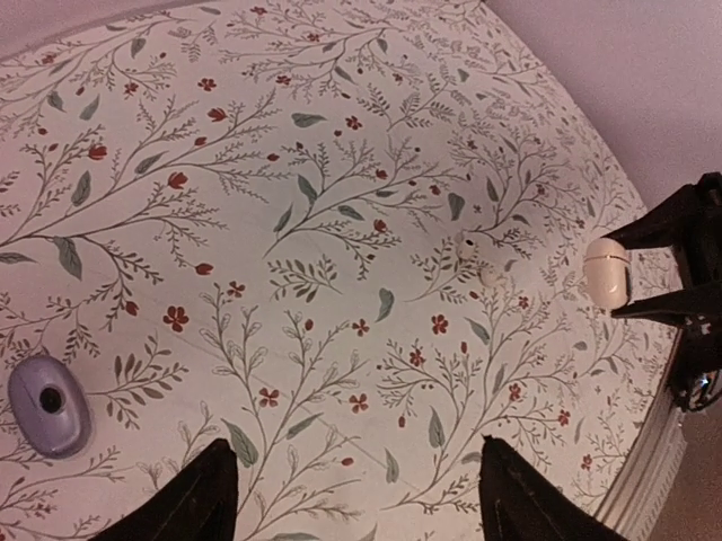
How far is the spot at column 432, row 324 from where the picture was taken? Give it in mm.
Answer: 300 millimetres
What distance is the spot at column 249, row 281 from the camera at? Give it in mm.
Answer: 259 millimetres
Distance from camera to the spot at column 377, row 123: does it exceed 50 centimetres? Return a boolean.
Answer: false
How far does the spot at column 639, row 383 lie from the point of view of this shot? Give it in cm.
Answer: 38.2 centimetres
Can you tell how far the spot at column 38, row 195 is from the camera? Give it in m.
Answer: 0.216 metres
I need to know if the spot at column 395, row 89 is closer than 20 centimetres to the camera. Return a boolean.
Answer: false
